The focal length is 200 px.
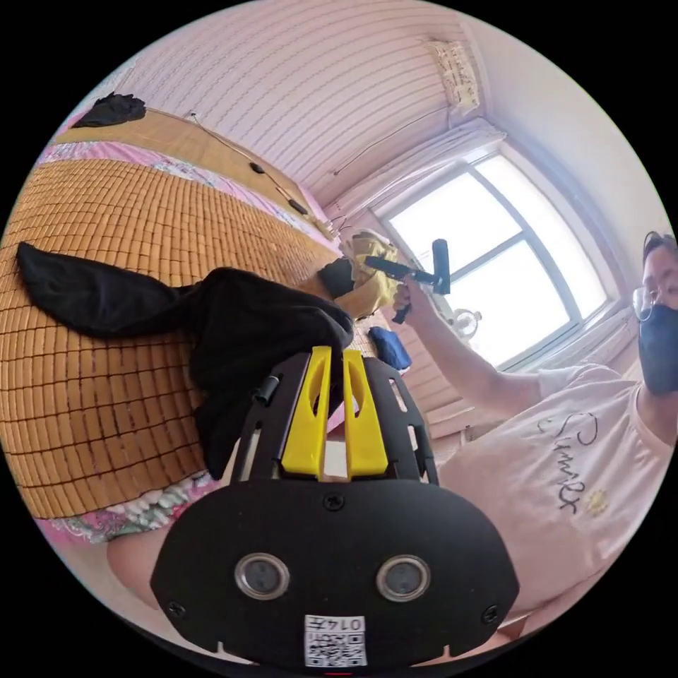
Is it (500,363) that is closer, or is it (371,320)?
(371,320)

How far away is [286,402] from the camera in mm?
80

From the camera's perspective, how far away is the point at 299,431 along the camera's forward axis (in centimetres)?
7.1

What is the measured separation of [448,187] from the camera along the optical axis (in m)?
1.560

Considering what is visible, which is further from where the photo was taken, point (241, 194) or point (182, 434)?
point (241, 194)

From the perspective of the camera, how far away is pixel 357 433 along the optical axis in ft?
0.233

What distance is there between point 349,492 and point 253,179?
130.0 cm

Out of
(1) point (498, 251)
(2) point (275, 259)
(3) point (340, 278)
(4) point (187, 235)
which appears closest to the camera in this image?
(4) point (187, 235)

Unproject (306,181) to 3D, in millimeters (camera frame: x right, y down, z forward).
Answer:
(-368, -1644, 1562)

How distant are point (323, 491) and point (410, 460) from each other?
0.033 m

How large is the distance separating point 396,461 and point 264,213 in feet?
3.130

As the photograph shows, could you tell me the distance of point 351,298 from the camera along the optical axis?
0.707 meters

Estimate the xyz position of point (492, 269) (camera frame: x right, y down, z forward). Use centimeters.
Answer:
(141.0, -71.9, 148.0)

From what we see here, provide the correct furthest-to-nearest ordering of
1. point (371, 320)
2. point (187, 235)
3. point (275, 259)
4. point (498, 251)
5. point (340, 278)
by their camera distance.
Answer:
point (498, 251) → point (371, 320) → point (340, 278) → point (275, 259) → point (187, 235)

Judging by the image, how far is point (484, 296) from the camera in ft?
5.082

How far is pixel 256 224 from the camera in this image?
24.06 inches

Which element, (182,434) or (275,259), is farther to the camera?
(275,259)

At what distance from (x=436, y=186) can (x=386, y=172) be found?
57.9 centimetres

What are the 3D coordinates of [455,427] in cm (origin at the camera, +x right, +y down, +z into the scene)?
(93.6, 68.8, 142.7)

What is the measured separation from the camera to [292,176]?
144.5 centimetres

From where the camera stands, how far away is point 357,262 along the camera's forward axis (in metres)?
0.701

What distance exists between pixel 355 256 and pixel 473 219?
176.0cm

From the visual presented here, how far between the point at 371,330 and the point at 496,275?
1.530m
